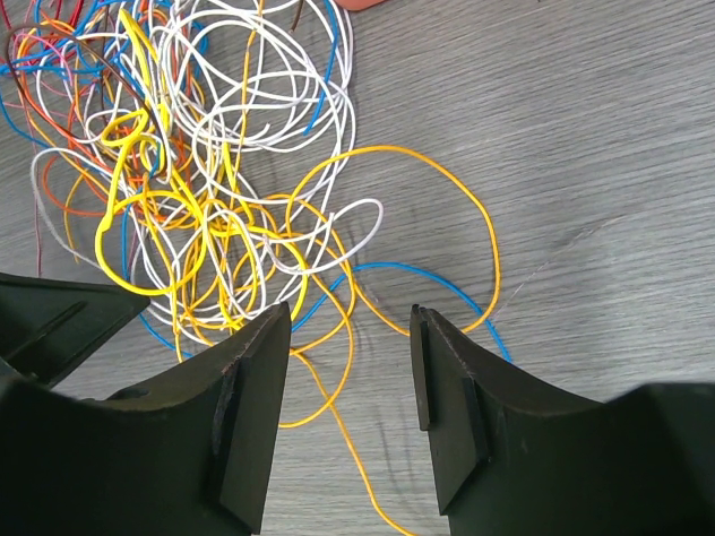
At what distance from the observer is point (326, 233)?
237mm

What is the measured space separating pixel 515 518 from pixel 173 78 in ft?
0.809

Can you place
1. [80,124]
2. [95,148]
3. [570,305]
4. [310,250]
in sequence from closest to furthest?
[570,305]
[310,250]
[95,148]
[80,124]

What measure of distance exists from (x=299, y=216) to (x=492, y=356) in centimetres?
16.3

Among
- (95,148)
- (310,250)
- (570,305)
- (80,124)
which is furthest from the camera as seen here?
(80,124)

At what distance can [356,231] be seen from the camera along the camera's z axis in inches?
9.29

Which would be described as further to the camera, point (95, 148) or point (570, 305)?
point (95, 148)

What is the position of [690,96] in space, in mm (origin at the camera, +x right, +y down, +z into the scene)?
(140, -72, 183)

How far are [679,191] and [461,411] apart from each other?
0.540 ft

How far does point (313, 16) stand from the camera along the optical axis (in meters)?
0.238

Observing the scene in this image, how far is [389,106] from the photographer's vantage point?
228 mm

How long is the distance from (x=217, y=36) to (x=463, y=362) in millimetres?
251

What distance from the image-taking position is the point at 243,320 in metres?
0.256

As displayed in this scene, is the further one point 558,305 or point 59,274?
point 59,274

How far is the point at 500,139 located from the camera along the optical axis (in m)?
0.210

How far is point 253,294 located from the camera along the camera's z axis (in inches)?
9.91

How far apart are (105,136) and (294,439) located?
0.209 metres

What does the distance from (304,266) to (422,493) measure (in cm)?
13.4

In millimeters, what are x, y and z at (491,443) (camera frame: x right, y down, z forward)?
(21, 27, 68)

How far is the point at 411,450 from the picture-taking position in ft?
0.760

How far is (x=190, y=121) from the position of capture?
0.238 meters

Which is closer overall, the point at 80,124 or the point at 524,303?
the point at 524,303

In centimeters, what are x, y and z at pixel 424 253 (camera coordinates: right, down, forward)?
(3.4, -0.7, 22.5)
